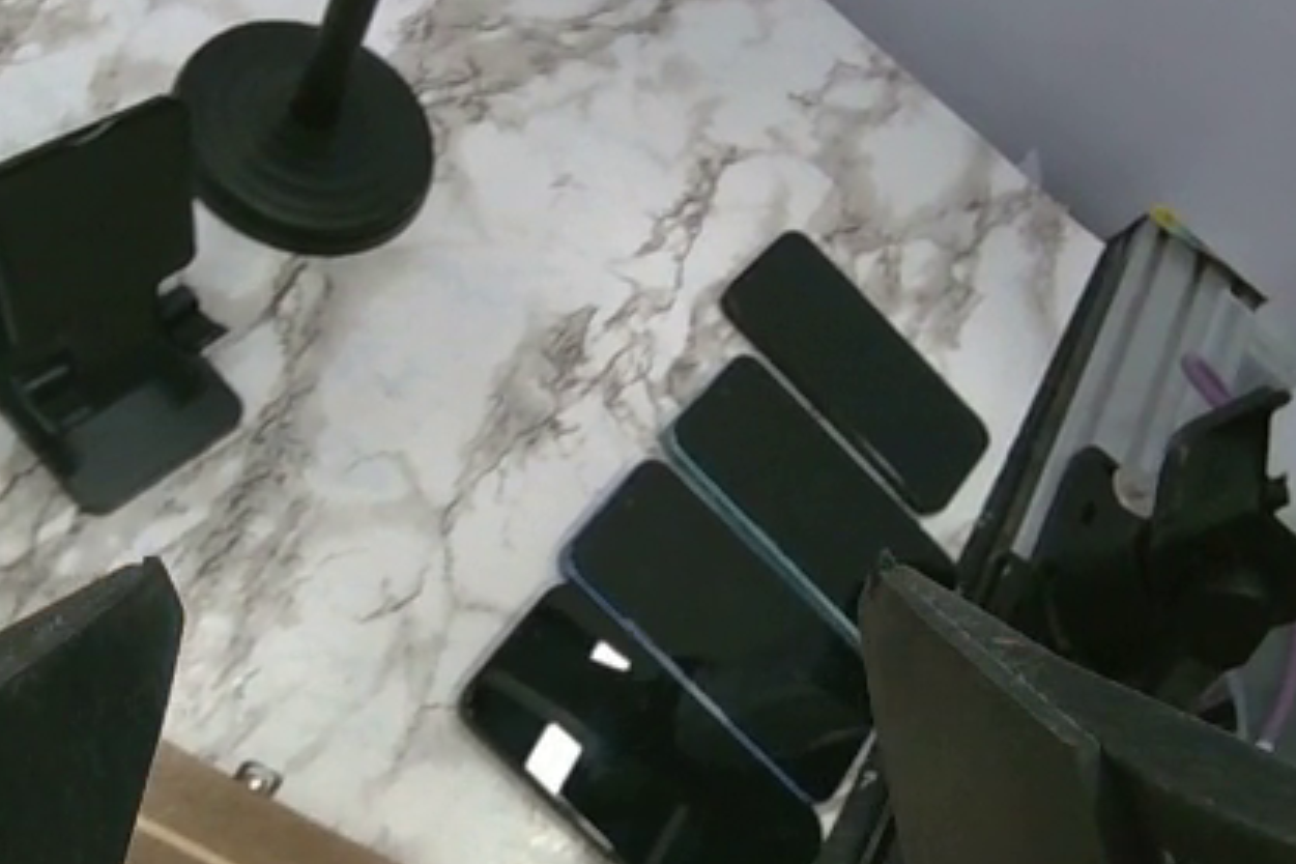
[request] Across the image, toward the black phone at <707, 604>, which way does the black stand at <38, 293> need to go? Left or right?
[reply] Right.
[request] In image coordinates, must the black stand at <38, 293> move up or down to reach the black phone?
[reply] Down.
